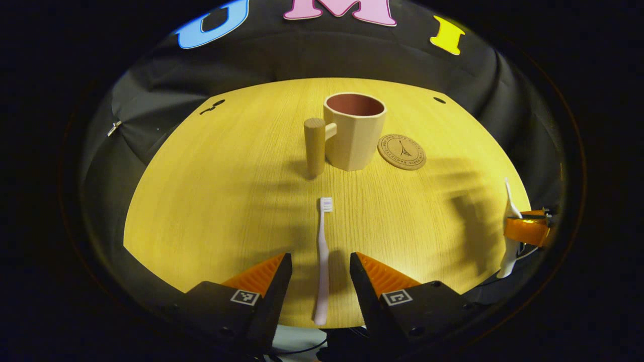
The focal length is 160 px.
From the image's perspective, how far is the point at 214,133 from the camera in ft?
1.033

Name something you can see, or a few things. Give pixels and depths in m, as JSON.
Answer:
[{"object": "wooden desk", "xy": [226, 191], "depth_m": 0.221}, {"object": "cup", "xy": [352, 131], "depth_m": 0.171}, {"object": "toothbrush", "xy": [323, 256], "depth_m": 0.164}, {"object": "round coaster", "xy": [401, 151], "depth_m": 0.252}]

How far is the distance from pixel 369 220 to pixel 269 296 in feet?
0.496

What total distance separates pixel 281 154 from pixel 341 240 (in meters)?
0.178

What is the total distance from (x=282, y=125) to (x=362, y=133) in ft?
0.650

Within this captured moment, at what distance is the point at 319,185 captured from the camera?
22.2 centimetres

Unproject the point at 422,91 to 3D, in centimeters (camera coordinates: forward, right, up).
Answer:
(44.6, 40.4, 42.3)

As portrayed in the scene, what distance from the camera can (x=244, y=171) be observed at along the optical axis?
0.242 meters

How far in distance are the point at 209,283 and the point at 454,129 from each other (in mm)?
537

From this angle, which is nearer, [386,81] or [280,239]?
[280,239]

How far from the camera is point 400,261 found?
0.511ft

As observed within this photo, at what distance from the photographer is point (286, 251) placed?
0.172 metres

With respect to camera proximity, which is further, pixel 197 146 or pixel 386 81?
pixel 386 81

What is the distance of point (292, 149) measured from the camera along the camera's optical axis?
0.264 metres

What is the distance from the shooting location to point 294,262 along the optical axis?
0.164 meters

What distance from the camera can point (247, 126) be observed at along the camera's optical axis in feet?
1.038

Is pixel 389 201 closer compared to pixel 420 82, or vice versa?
pixel 389 201

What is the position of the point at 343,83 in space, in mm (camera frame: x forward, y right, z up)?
(444, 75, 386)
